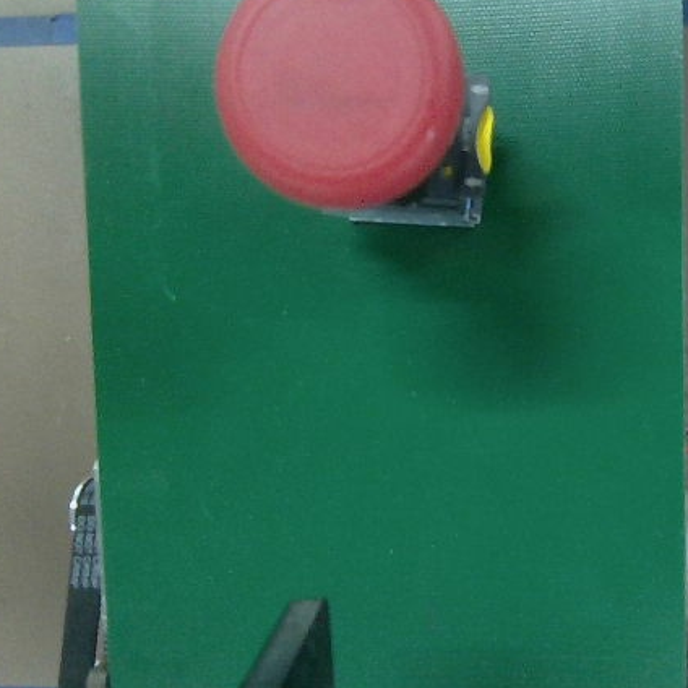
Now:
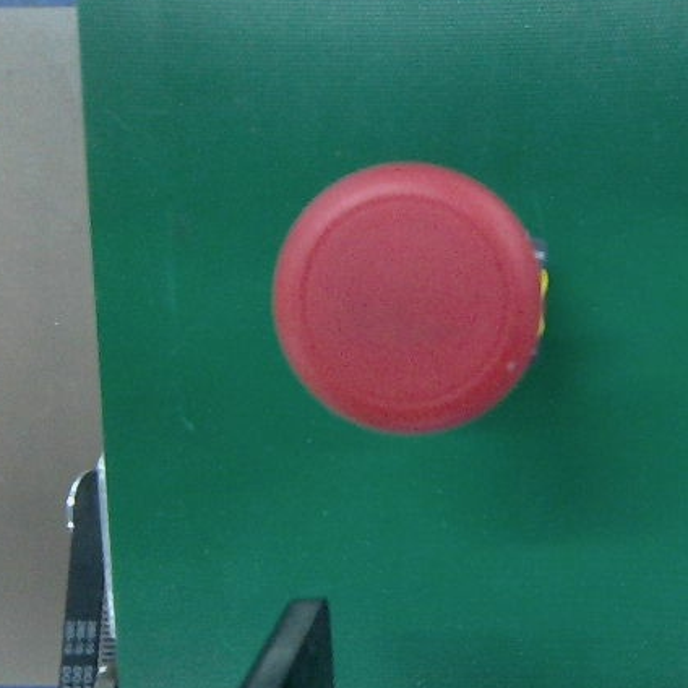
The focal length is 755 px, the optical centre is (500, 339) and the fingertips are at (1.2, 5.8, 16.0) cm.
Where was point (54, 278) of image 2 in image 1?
[67, 295]
